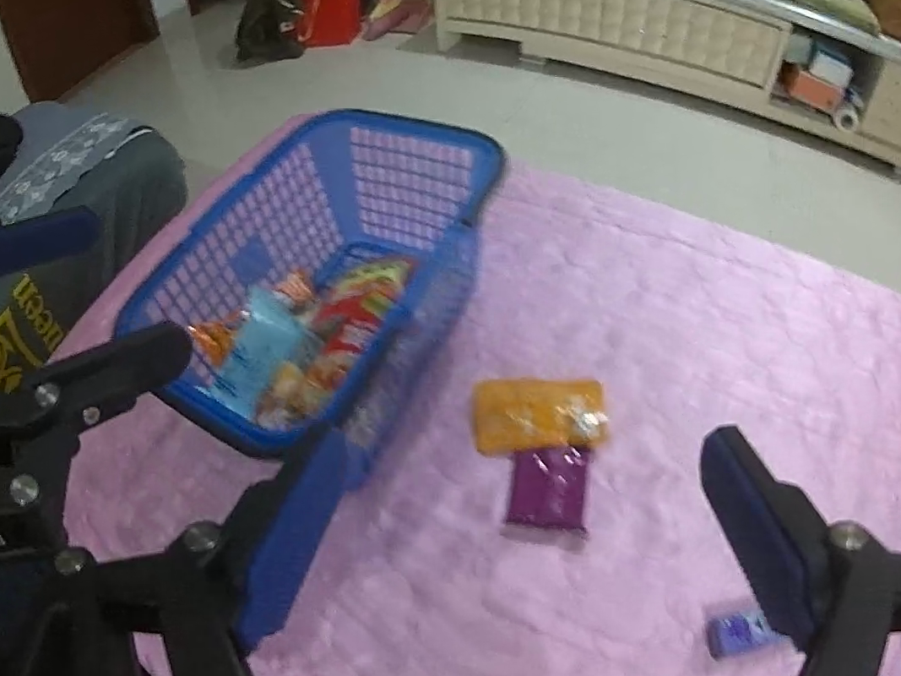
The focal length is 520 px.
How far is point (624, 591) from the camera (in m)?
0.278
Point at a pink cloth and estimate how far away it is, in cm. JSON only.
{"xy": [447, 667], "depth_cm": 24.3}
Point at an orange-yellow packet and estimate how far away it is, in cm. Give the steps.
Pixel: (518, 416)
Endpoints: (472, 419), (604, 408)
Size in pixels = sqrt((604 - 472)^2 + (419 - 408)^2) = 132 px
Real size: about 9.2 cm
Distance = focal length * real size / size in pixels = 520 * 9.2 / 132 = 36.2 cm
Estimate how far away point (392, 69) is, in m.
1.614
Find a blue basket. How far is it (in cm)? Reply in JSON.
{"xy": [354, 187], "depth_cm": 43.0}
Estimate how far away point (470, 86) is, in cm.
153.4
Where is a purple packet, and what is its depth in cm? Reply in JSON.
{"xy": [546, 481], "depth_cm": 32.0}
